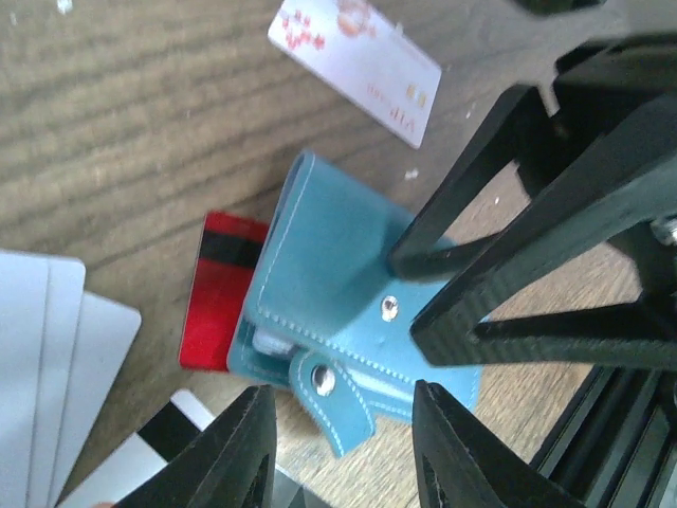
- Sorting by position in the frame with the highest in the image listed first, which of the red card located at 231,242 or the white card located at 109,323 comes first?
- the red card
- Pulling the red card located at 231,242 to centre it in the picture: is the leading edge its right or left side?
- right
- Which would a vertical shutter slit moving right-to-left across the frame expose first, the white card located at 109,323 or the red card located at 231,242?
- the red card
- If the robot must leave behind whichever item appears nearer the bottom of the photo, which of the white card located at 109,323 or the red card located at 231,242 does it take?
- the red card
